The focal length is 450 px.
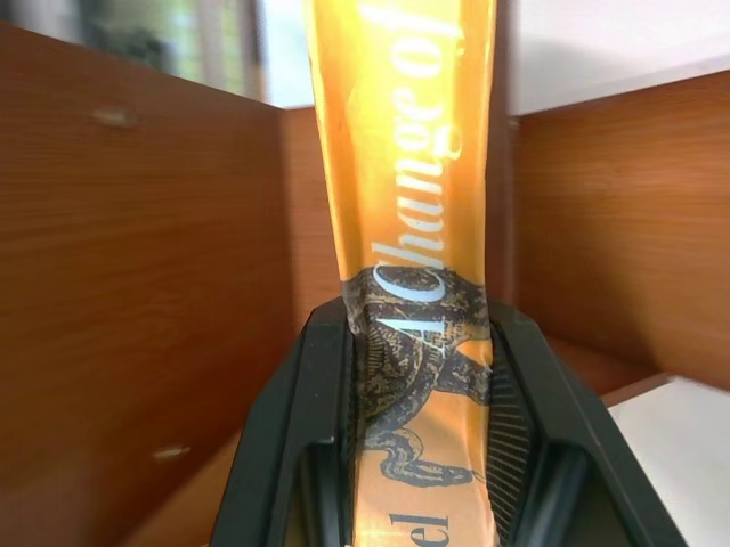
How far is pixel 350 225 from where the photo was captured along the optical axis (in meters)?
0.070

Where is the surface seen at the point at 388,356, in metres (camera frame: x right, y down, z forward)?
(0.004, 0.013, 0.073)

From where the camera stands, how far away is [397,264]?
6.9 centimetres

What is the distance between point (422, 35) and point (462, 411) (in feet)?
0.190

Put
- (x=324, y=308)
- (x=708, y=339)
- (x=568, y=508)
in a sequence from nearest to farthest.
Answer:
(x=568, y=508), (x=324, y=308), (x=708, y=339)

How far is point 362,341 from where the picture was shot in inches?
2.89

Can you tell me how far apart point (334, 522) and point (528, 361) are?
3.8 cm

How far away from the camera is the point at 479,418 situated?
74 mm

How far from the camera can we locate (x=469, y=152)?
6.6 cm

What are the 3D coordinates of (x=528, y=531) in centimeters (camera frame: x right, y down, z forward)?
(2.4, 3.8, 6.6)

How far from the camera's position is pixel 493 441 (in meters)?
0.072

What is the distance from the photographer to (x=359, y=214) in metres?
0.069

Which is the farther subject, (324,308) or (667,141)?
(667,141)

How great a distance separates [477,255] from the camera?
2.69 inches

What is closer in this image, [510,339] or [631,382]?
[510,339]

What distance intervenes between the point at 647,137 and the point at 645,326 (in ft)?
0.373

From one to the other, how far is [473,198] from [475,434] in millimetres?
39

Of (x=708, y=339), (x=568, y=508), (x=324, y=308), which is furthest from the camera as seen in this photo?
(x=708, y=339)

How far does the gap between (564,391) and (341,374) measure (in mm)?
33

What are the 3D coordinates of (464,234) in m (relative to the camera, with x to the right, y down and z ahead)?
(0.015, -0.006, 0.068)

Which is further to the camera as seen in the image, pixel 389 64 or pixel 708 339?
pixel 708 339

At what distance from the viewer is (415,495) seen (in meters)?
0.075
